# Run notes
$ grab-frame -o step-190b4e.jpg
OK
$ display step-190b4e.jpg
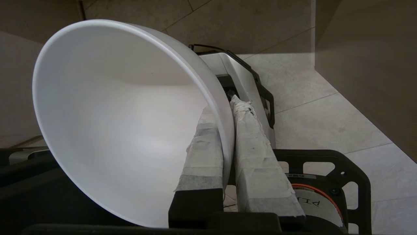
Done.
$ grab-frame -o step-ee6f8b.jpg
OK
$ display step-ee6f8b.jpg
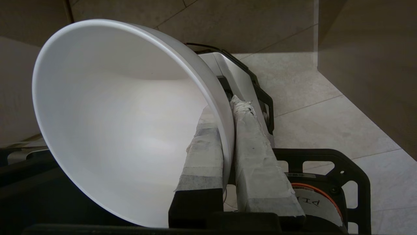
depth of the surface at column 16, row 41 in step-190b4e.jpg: 946 millimeters
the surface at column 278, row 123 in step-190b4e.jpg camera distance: 1172 millimeters
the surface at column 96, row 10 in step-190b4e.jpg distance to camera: 1240 millimeters
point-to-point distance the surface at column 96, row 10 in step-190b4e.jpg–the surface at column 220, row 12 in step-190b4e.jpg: 758 millimeters
